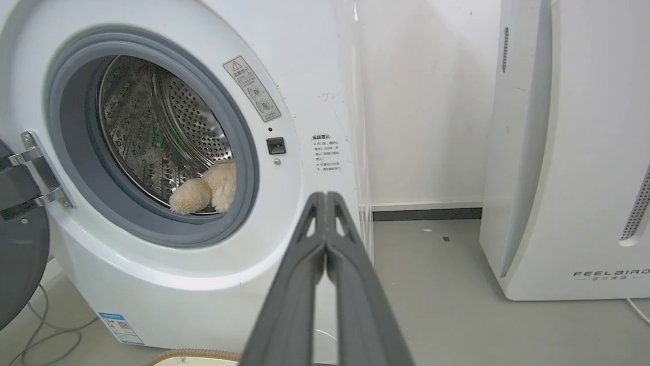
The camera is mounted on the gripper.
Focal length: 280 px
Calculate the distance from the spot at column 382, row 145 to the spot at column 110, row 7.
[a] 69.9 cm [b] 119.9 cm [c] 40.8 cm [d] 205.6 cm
[a]
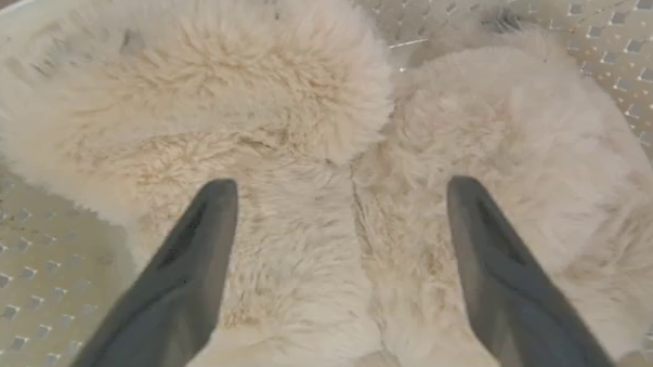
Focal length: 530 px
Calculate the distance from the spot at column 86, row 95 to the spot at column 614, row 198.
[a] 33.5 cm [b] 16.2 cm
[b]
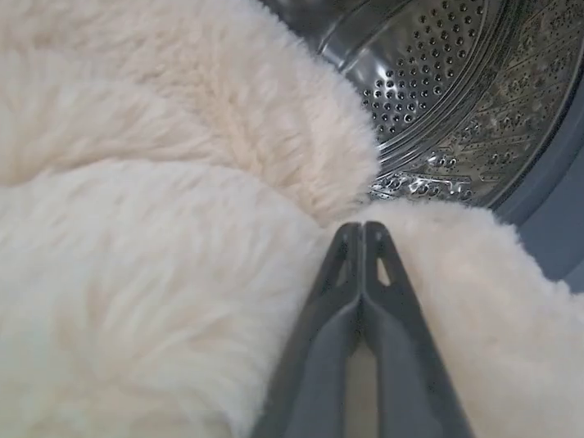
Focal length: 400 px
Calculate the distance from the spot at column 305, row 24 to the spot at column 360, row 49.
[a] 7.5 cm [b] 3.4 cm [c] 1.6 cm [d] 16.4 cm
[a]
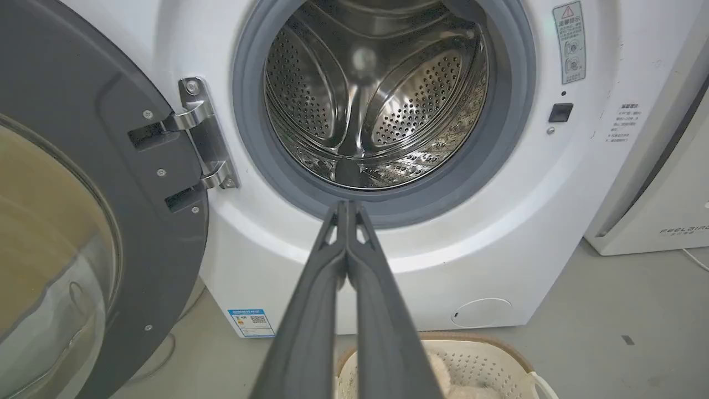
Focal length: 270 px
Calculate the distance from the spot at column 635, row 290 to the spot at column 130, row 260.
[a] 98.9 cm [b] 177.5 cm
[a]
